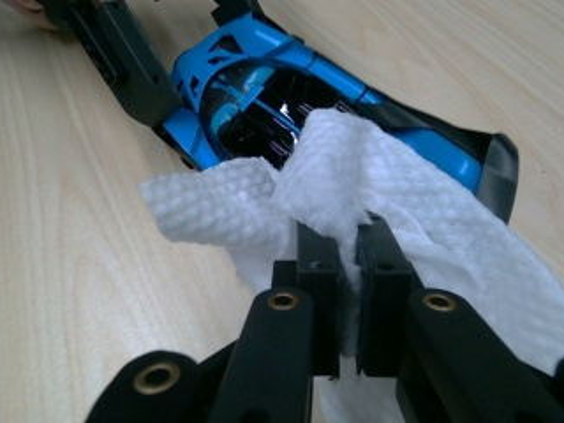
Q1. Between the spot at pixel 25,240 and the white paper towel located at 385,189, which is at greater depth?
A1. spot at pixel 25,240

Q2. Estimate how far from the lens the spot at pixel 254,37 is. In centimetres, please. Round it. Just the number.
A2. 16

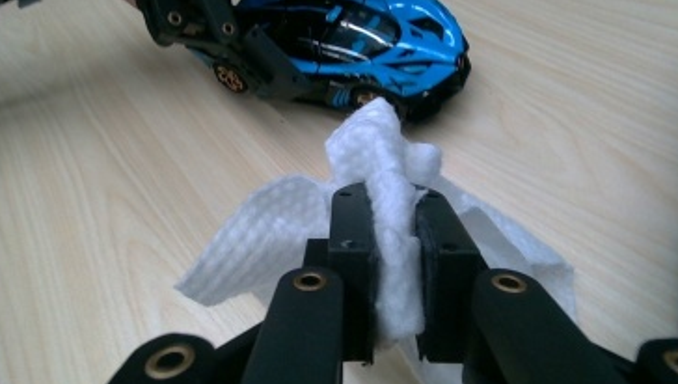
Q3. Between the spot at pixel 274,32 and the crumpled white wipe located at 382,163, which is at greater depth?
A3. spot at pixel 274,32

Q4. Estimate how far from the lens the spot at pixel 356,53 is. In centimetres, please. Round it. Just the number.
A4. 20

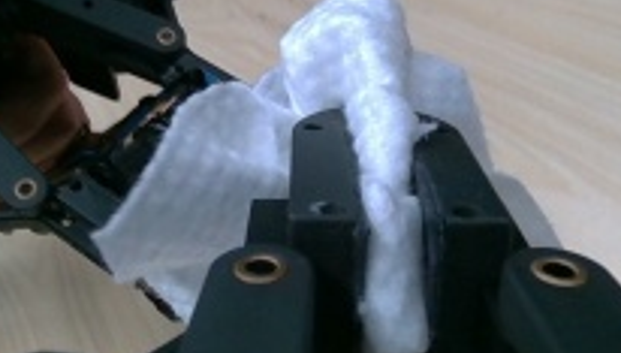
Q5. Between the folded white wet wipe located at 351,76 and the spot at pixel 550,197, which is at greater depth?
A5. spot at pixel 550,197

Q6. Estimate how far from the lens the spot at pixel 381,61 is. In centimetres, please. Round it. Just the number.
A6. 11

